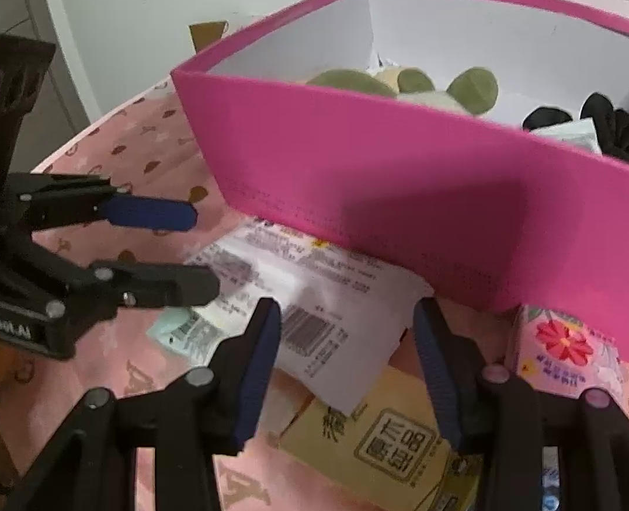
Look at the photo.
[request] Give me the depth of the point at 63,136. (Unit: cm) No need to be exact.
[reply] Approx. 110 centimeters
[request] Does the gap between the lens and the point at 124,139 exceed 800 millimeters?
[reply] No
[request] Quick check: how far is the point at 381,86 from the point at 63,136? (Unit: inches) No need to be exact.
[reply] Approx. 56 inches
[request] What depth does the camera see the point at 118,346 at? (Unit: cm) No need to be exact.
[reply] Approx. 18 centimeters
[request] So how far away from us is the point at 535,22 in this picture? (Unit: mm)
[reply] Approx. 214 millimeters
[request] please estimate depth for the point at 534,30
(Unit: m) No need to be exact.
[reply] Approx. 0.22 meters
